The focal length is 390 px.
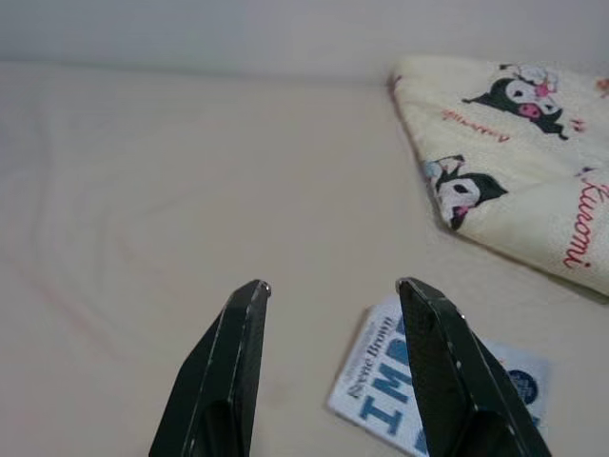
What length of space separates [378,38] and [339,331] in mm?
699

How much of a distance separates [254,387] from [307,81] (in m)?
0.911

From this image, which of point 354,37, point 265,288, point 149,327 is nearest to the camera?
point 265,288

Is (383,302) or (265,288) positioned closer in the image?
(265,288)

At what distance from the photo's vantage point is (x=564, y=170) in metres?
0.666

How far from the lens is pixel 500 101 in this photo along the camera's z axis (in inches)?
32.64

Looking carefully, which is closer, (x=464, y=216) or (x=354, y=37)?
(x=464, y=216)

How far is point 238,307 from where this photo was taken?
0.291ft

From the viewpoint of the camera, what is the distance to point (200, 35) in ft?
2.800

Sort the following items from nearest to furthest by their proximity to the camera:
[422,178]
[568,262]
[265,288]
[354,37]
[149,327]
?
1. [265,288]
2. [149,327]
3. [568,262]
4. [422,178]
5. [354,37]

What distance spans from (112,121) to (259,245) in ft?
1.449

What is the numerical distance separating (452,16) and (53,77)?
0.877 m

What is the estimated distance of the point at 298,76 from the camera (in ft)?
3.015

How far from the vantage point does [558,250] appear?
1.750ft

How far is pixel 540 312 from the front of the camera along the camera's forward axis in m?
0.521

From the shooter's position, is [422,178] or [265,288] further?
[422,178]

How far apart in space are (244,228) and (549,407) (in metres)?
0.434

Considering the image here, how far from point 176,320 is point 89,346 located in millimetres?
93

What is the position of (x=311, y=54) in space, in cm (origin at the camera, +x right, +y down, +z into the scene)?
(1.5, -40.5, 88.8)

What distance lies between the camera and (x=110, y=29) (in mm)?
842

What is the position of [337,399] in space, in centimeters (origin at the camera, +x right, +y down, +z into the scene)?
(3.3, 17.4, 40.3)

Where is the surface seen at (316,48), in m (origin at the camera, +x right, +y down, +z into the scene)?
(0.026, -0.416, 0.879)

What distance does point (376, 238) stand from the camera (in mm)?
582
